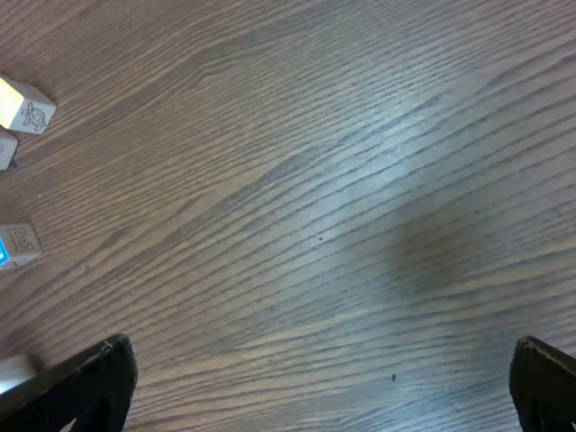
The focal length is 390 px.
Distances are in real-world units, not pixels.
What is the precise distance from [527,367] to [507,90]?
212 mm

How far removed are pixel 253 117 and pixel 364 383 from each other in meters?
0.211

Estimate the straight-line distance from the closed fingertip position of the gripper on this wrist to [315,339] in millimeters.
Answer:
201

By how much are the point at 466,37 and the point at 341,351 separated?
0.761ft

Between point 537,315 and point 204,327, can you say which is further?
point 204,327

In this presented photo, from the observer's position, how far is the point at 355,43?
0.266 metres

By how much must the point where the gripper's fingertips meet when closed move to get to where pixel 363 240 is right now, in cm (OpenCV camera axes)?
(4.5, -1.7, 17.8)

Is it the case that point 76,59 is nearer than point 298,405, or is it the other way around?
point 298,405

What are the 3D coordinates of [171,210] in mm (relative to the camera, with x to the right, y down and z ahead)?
(-92, -4, 316)

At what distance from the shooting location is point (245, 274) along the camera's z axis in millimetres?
300

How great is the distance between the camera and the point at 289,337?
0.961ft

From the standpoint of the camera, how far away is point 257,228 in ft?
0.969

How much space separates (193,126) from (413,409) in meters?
0.264

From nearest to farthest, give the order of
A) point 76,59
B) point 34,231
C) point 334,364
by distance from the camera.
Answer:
point 334,364 → point 76,59 → point 34,231

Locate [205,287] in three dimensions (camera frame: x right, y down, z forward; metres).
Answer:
(-0.063, 0.056, 0.311)

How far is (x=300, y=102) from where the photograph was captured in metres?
0.280

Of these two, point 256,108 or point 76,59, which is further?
point 76,59

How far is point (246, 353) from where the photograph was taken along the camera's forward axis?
0.998 feet

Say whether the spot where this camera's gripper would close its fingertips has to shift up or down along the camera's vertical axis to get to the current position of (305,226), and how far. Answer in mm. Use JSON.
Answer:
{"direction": "up", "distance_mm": 27}

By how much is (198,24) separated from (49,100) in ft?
0.478

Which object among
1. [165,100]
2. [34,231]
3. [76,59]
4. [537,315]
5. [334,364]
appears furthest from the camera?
[34,231]

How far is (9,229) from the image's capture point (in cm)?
33.6

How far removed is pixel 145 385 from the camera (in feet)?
1.091

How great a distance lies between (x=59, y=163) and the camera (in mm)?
345

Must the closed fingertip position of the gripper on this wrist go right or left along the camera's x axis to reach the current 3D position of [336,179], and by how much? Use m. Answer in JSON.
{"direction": "right", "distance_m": 0.027}

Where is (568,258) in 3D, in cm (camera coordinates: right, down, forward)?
(17.9, 2.7, 23.3)
